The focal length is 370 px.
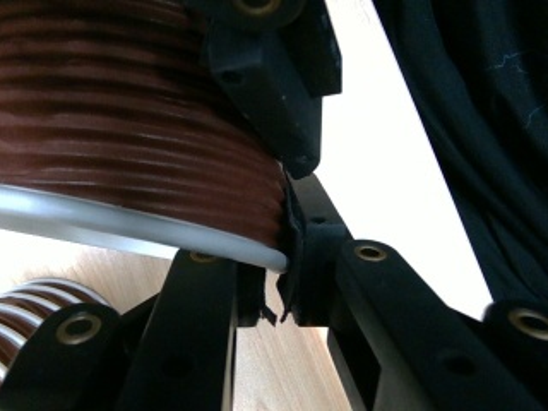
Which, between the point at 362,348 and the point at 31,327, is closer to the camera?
the point at 362,348

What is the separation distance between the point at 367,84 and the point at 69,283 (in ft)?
0.60

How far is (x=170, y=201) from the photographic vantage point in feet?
0.18

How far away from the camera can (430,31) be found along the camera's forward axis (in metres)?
0.22

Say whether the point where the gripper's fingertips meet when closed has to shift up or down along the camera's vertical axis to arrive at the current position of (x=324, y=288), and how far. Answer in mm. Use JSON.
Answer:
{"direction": "down", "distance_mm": 24}

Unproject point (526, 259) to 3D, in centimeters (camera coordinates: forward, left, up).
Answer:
(25.5, -16.3, -3.5)

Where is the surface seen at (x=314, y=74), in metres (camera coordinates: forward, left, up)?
(0.067, -0.007, 0.023)

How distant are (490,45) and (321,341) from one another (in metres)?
0.18

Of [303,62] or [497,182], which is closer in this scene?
[303,62]

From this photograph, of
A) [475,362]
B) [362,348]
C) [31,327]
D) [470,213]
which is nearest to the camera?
[475,362]

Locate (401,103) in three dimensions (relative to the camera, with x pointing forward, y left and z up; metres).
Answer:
(0.185, -0.061, 0.049)

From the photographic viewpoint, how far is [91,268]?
0.626 feet

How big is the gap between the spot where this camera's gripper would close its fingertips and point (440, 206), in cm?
11.8

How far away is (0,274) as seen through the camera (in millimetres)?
192

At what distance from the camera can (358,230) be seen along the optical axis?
189mm

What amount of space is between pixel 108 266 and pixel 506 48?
0.24 metres

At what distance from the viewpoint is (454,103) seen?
0.23m

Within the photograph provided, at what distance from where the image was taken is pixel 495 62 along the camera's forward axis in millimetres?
209

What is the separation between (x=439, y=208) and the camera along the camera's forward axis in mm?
188

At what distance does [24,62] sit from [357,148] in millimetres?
156

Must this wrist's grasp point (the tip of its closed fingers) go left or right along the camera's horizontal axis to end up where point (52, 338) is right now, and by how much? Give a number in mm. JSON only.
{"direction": "left", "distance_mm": 30}

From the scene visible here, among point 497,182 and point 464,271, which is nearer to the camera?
point 464,271

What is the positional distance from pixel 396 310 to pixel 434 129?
205mm

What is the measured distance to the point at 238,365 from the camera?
19.2cm

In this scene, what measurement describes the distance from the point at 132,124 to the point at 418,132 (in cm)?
16.2

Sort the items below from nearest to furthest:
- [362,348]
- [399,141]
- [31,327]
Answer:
[362,348] < [31,327] < [399,141]

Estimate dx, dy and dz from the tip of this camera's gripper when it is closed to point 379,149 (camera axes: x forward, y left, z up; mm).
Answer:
(78, -56, 23)
